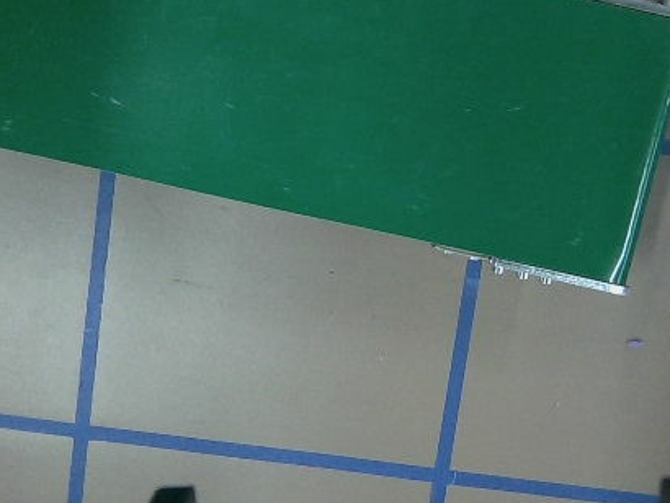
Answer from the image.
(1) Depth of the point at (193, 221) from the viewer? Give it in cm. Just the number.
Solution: 49.9
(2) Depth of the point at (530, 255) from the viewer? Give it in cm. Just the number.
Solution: 41.9
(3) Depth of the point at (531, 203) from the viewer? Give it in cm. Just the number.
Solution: 41.7
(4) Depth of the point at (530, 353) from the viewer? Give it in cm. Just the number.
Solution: 50.4
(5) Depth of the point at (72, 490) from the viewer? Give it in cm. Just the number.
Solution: 53.5
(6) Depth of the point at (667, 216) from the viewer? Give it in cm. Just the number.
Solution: 48.5
